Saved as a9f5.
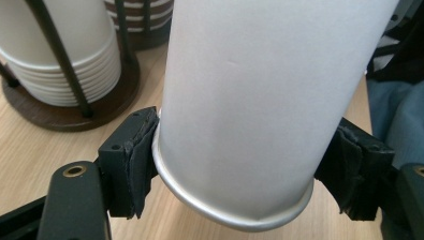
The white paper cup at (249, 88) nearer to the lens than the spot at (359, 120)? Yes.
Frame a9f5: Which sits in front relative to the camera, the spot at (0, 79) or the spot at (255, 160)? The spot at (255, 160).
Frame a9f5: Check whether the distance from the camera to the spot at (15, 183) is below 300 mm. Yes.
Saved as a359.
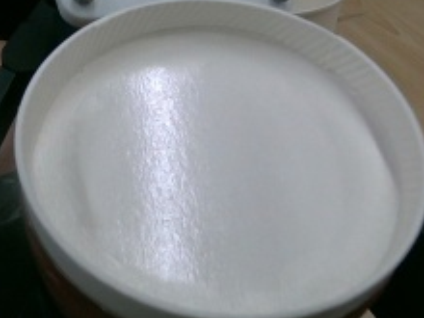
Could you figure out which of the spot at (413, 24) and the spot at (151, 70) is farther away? The spot at (413, 24).
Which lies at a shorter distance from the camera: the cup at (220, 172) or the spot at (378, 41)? The cup at (220, 172).
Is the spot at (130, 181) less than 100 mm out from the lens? Yes.
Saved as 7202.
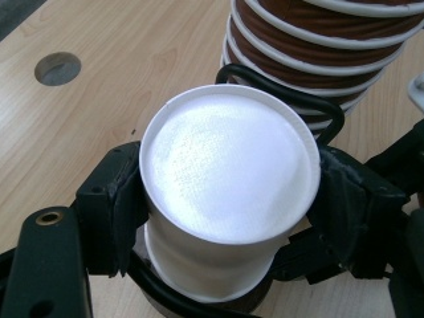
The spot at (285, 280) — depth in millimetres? 159 mm.
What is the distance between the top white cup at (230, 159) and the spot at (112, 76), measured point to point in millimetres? 253 mm.
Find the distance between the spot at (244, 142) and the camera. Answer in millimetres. 96 mm.
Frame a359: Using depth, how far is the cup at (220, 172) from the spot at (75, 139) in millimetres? 23 mm.
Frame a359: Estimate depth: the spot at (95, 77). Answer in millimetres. 71 mm.
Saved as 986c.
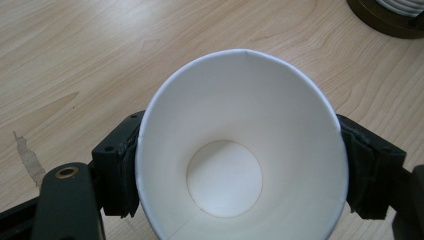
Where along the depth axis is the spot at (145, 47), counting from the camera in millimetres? 197 mm.
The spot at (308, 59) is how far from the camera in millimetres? 203 mm.
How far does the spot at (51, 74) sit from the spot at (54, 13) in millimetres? 71 mm.
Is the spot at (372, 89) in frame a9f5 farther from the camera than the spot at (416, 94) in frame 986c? Yes.
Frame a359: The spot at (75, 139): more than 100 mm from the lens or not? No.
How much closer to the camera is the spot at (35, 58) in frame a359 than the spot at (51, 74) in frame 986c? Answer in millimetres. 46 mm.
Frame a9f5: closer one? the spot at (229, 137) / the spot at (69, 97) The spot at (229, 137).
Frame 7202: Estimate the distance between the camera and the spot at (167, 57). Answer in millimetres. 317 mm.
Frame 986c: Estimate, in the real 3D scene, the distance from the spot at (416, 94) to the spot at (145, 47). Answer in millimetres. 248 mm.
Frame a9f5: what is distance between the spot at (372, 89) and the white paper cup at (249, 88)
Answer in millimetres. 318 mm.
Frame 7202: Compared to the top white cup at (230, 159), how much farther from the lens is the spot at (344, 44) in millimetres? 25 mm.
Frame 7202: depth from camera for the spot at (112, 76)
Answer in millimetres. 300 mm.
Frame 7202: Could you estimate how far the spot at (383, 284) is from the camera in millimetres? 224 mm.
